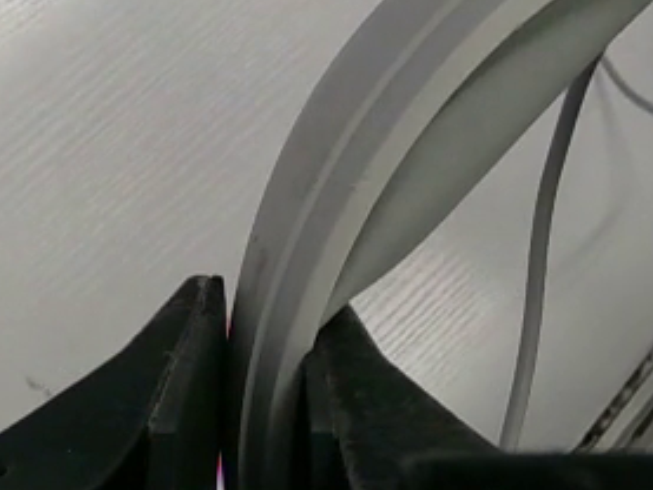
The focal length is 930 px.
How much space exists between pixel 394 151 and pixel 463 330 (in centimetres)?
30.9

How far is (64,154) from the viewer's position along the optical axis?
34.7cm

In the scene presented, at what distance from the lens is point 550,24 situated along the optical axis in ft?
0.407

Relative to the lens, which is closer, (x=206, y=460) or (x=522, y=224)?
(x=206, y=460)

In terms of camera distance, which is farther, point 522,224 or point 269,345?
point 522,224

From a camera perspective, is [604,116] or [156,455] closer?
[156,455]

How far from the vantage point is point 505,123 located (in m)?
0.129

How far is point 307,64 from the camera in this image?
1.276ft

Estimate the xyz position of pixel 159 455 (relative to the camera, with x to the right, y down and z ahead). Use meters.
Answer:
(-0.015, 0.018, 0.081)

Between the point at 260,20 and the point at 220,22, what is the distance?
1.8 centimetres

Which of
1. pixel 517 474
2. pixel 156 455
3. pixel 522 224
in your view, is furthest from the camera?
pixel 522 224

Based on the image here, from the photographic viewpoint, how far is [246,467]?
0.392 ft

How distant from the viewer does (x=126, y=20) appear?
358 millimetres

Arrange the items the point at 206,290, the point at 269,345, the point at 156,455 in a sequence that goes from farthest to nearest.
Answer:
1. the point at 206,290
2. the point at 269,345
3. the point at 156,455

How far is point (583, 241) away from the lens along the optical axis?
44.2cm

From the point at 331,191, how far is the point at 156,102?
262 mm

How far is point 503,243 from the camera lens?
0.424m

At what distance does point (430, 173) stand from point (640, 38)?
0.377 m

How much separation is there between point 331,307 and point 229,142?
26.1 centimetres

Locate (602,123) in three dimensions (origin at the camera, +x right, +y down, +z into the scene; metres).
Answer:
(0.134, -0.059, 0.450)

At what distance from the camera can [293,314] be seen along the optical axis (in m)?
0.114

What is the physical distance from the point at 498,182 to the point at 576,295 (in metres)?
0.067

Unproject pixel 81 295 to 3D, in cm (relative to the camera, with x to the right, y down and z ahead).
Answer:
(-9.3, 1.9, 34.8)
